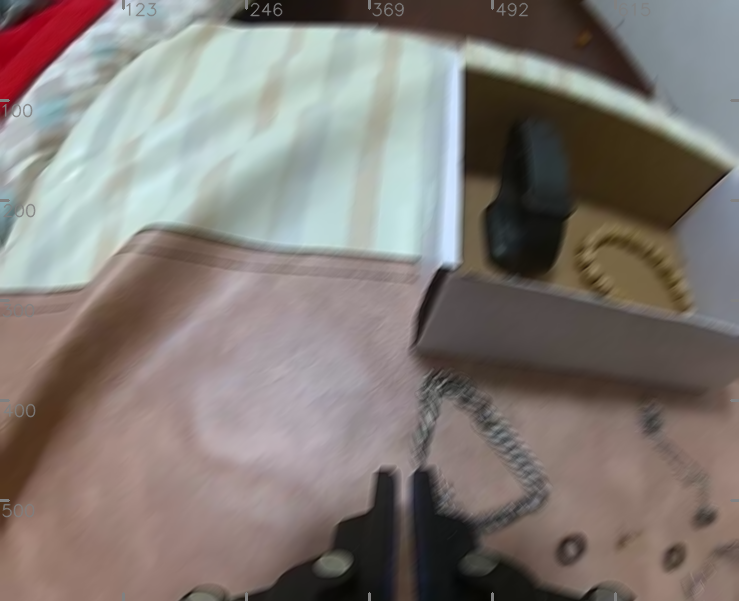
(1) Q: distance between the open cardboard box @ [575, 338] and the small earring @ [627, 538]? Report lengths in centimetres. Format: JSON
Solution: {"estimate_cm": 10.5}
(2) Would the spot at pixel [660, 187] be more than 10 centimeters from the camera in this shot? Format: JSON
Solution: {"estimate": true}
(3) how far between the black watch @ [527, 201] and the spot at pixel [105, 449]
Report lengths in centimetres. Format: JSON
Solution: {"estimate_cm": 21.9}
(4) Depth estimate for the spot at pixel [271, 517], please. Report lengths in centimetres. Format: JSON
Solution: {"estimate_cm": 15.0}
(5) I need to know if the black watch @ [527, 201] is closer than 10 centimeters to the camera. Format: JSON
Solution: {"estimate": false}
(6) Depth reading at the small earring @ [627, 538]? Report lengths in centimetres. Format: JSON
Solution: {"estimate_cm": 14.9}
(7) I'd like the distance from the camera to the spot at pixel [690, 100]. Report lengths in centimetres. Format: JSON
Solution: {"estimate_cm": 85.8}
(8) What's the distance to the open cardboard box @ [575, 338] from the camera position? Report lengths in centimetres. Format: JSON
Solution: {"estimate_cm": 15.5}
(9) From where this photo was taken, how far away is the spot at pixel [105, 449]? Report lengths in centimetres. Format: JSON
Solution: {"estimate_cm": 15.4}
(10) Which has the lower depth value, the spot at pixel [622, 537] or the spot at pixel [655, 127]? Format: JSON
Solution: {"estimate": "spot at pixel [622, 537]"}
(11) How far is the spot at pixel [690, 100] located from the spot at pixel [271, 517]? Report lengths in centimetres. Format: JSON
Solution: {"estimate_cm": 138.2}
